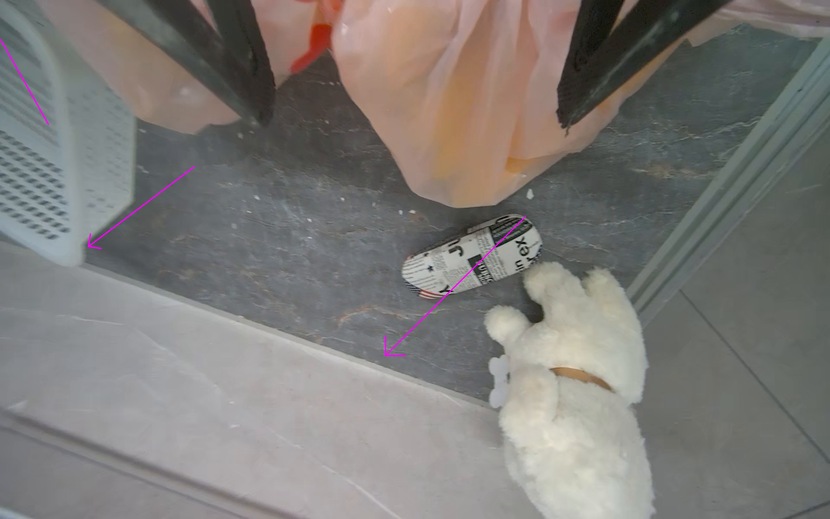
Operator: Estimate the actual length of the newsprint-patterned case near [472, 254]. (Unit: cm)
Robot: 15.6 centimetres
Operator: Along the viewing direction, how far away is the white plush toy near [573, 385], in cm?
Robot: 23.7 centimetres
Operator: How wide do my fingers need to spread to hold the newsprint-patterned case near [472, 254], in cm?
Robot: 6.0 centimetres
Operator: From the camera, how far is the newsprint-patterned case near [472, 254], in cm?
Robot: 31.0 centimetres
